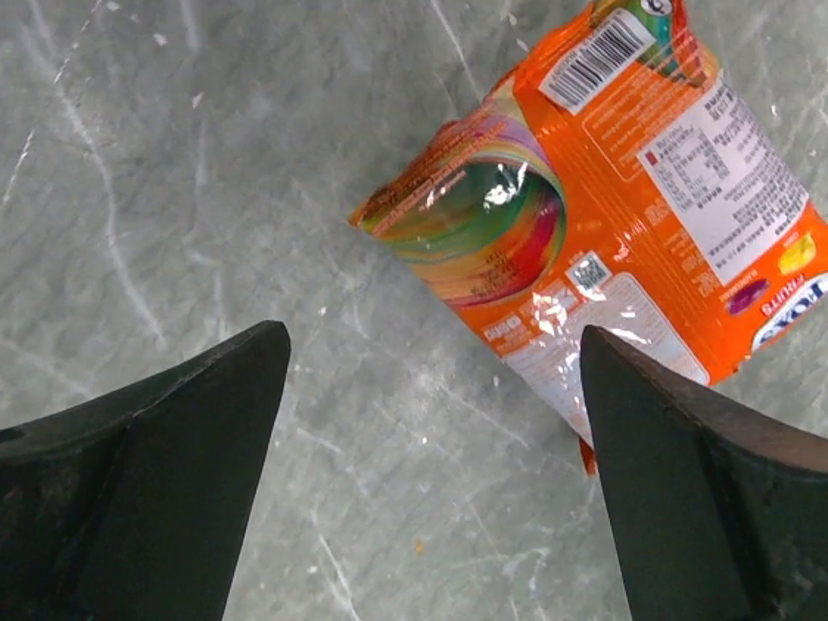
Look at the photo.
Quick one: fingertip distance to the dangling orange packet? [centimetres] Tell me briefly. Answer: My estimate: 7.6 centimeters.
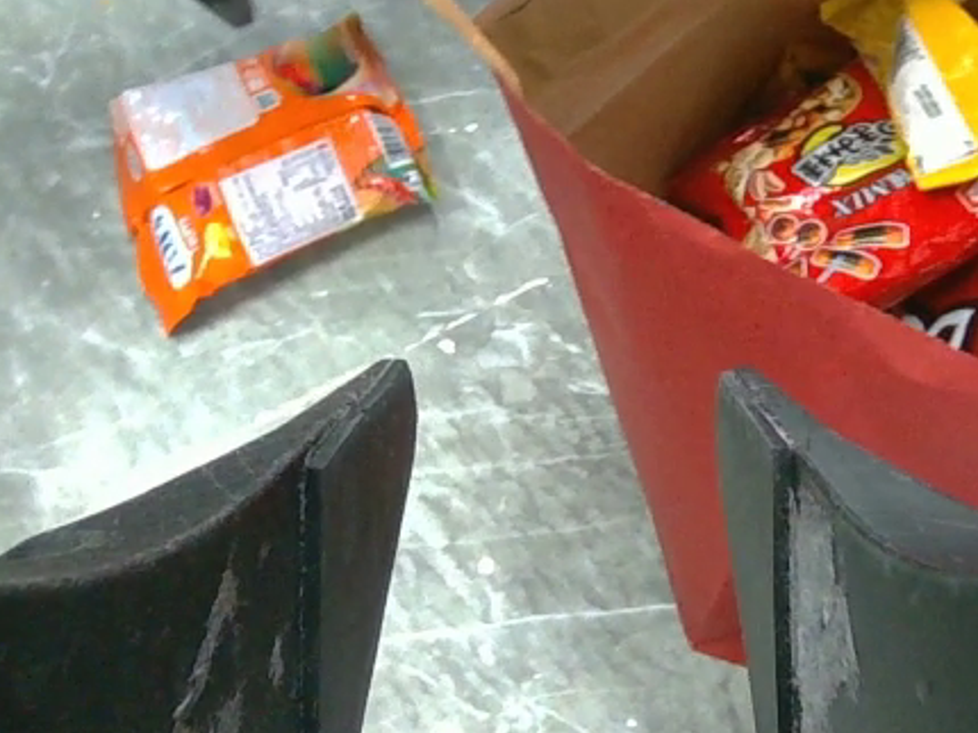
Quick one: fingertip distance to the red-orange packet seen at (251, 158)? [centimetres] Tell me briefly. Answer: My estimate: 36.8 centimeters.
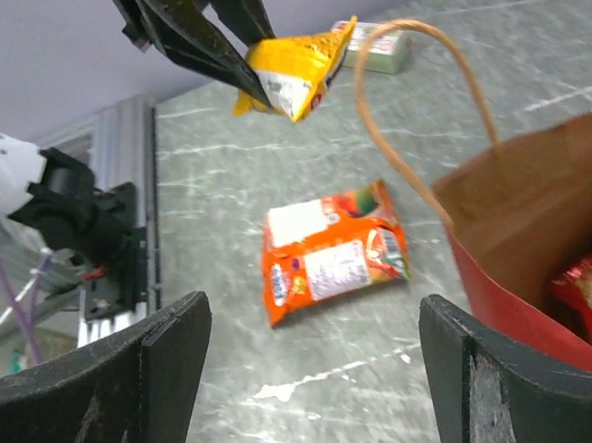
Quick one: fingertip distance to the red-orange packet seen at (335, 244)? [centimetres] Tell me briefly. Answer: My estimate: 31.7 centimeters.
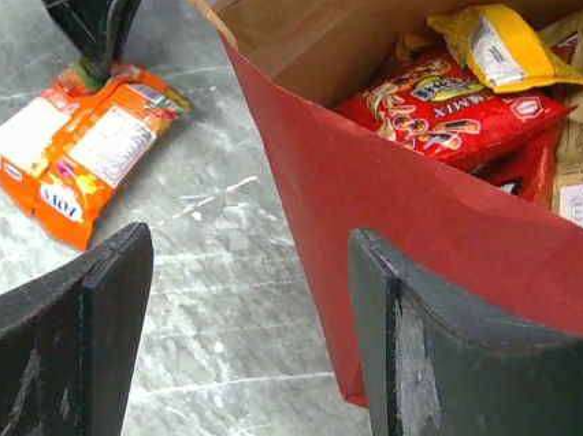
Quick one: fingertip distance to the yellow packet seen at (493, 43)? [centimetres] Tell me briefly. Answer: My estimate: 27.5 centimeters.
